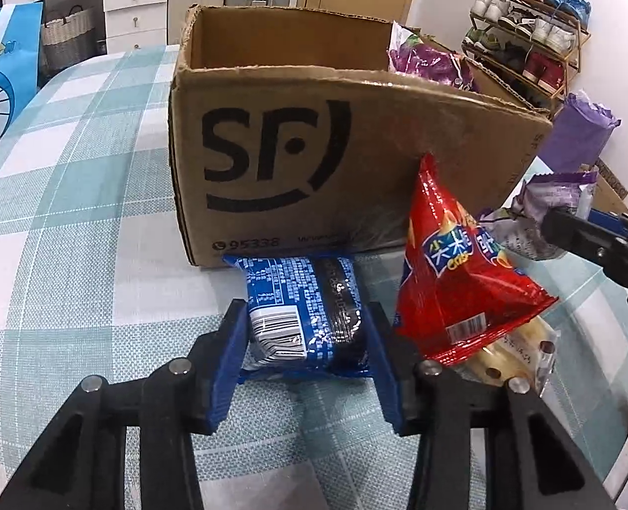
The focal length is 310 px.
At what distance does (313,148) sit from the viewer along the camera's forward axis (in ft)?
0.405

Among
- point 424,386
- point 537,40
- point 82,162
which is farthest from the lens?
point 537,40

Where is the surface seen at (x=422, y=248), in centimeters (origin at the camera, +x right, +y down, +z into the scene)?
(5.3, -0.3, 14.5)

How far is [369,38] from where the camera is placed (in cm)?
23.6

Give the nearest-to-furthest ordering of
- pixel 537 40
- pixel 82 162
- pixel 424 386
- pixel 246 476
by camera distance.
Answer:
pixel 424 386 → pixel 246 476 → pixel 82 162 → pixel 537 40

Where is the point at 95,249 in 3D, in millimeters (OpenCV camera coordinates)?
(-147, -1, 170)

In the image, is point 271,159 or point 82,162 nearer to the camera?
point 271,159

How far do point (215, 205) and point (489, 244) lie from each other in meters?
0.149

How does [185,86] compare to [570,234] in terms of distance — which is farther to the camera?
[570,234]

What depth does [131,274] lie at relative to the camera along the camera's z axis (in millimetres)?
167

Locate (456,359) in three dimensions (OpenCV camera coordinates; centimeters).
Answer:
(7.5, 5.6, 14.3)

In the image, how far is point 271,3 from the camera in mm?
1377

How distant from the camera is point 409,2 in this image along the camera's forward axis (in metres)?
2.158

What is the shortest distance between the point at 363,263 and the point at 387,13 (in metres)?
3.147

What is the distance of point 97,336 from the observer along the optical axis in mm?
138

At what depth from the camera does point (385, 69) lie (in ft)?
0.865

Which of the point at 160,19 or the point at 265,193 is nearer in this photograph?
the point at 265,193

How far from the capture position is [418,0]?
6.980 ft

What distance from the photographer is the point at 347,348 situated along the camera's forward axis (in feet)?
0.372

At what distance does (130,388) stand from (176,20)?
2.015 metres

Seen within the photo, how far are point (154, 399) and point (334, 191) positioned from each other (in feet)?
0.397

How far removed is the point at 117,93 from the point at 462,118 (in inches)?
15.92

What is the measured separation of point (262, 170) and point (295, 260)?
0.043m
